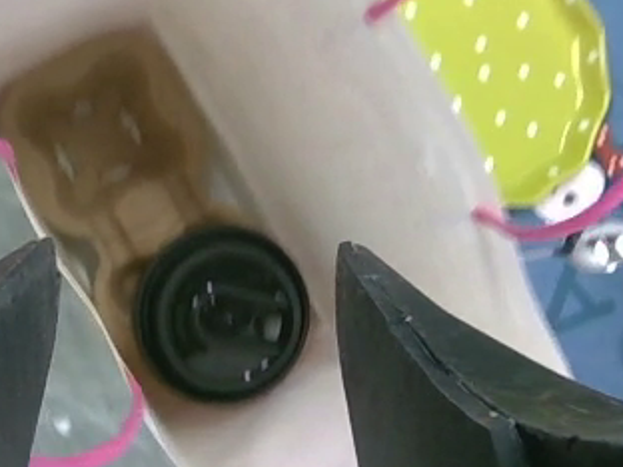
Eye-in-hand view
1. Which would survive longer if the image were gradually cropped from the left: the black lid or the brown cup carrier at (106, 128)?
the black lid
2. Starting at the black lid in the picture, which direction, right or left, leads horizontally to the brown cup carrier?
left
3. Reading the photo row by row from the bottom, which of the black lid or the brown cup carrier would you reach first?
the black lid
